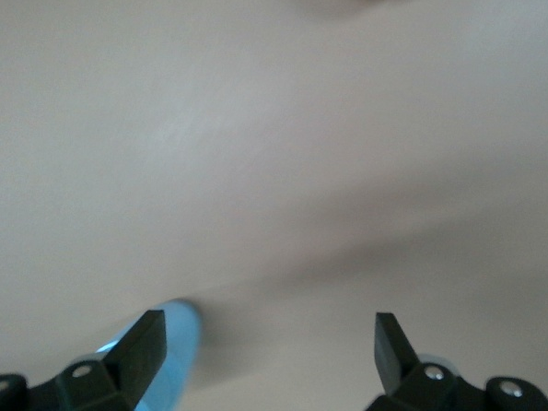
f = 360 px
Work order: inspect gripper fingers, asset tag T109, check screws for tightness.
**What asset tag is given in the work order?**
The asset tag in the work order is T109.

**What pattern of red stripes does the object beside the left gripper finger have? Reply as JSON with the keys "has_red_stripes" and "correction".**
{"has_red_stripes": false, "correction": "The object is light blue, with no red stripes visible."}

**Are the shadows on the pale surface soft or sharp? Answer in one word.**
Soft

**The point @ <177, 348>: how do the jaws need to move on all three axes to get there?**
Head 9.7cm to the left, 10.1cm down and 14.8cm forward.

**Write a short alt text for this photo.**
Black gripper and blue object against pale surface

